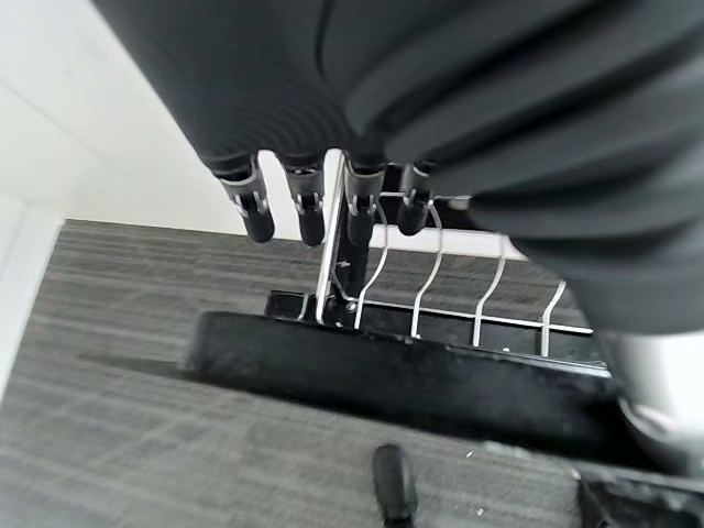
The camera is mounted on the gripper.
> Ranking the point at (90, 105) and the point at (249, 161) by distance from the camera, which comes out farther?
The point at (90, 105).
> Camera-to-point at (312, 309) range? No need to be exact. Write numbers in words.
Two hundred nineteen millimetres.
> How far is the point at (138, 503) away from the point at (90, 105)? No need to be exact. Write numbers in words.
Six hundred ninety-seven millimetres.
